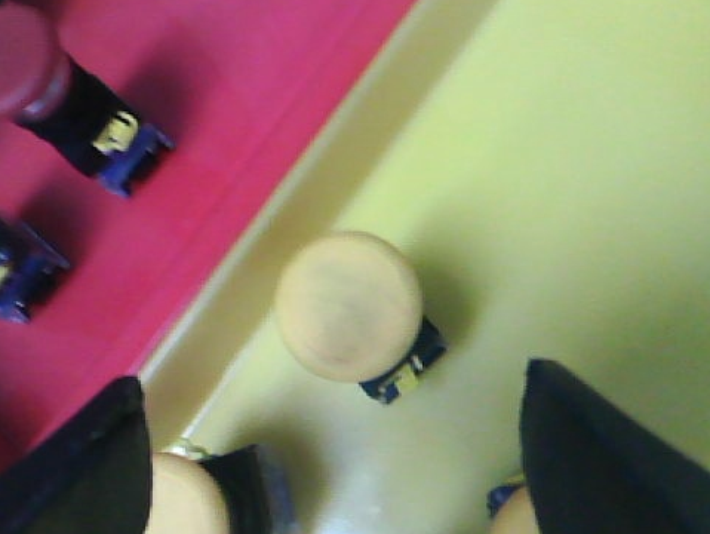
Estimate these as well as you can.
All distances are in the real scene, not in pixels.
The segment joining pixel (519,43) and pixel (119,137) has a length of 0.151 metres.
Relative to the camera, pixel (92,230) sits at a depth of 0.288 metres.
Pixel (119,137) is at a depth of 0.253 metres.
